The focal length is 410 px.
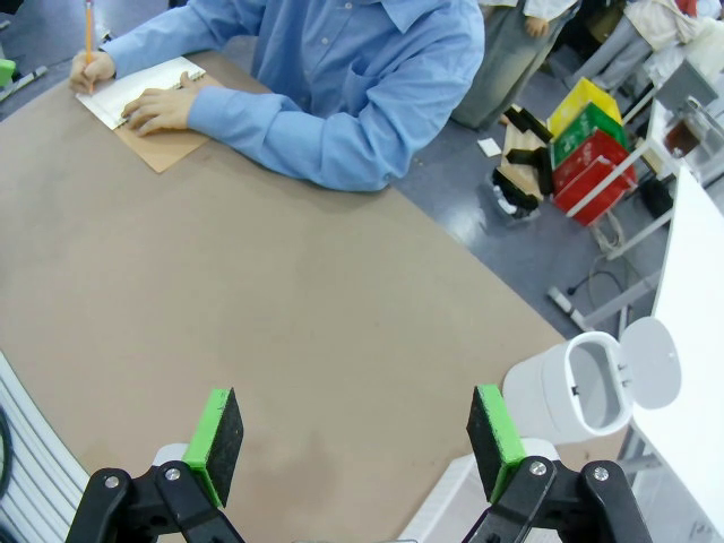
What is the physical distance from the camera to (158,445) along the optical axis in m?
0.40

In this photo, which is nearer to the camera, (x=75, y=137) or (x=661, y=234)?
(x=75, y=137)

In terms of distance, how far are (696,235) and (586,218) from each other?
1171 mm

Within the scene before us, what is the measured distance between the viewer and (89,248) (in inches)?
18.37

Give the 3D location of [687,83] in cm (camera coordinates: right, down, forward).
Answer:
(160.6, -97.9, 138.5)

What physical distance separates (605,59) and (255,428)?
3635 millimetres

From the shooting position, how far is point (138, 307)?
1.504 ft

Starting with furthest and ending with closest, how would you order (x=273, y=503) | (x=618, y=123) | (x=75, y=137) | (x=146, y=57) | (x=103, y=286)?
1. (x=618, y=123)
2. (x=146, y=57)
3. (x=75, y=137)
4. (x=103, y=286)
5. (x=273, y=503)

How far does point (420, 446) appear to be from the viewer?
1.599 ft

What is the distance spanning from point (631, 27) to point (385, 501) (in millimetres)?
3514

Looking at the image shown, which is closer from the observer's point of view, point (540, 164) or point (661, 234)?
point (540, 164)

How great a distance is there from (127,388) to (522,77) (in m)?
2.15

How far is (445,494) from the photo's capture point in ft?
1.36

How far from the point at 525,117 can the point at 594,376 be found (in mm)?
2305

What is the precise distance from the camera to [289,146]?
0.56m

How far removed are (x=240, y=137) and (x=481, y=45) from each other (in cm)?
39.8

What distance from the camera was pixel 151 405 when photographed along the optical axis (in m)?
0.42

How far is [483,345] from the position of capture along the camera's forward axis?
22.71 inches

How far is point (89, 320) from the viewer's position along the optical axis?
0.43 metres

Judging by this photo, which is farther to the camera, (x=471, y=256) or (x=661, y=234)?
(x=661, y=234)

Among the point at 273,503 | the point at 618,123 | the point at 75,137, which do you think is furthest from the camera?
the point at 618,123

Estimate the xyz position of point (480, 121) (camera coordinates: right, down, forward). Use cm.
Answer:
(66.4, -89.7, 212.7)

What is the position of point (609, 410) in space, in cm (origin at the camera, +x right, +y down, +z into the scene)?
(34.4, 17.9, 48.1)
